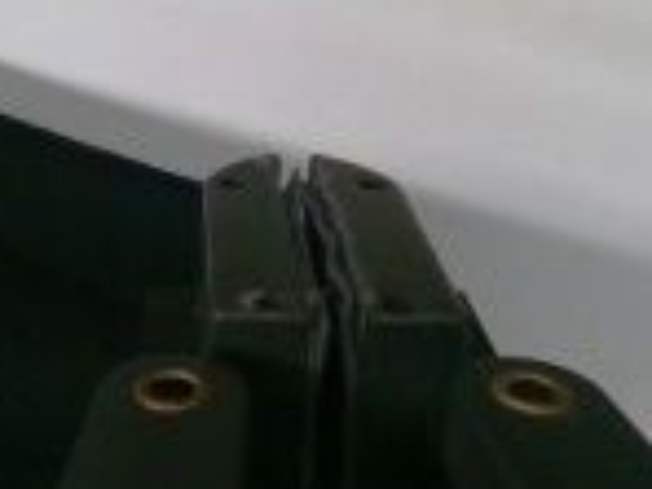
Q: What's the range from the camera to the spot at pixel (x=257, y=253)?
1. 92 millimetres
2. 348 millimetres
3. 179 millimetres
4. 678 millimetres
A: 1.
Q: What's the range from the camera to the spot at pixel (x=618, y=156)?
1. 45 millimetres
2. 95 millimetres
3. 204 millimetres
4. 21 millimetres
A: 3.
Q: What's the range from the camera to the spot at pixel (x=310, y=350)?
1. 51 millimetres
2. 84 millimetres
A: 2.
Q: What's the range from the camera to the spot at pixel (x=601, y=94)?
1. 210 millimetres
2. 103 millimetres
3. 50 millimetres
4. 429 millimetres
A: 1.
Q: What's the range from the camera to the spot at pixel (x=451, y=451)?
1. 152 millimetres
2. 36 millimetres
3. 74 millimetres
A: 3.
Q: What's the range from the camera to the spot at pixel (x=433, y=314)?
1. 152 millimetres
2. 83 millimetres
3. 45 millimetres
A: 2.
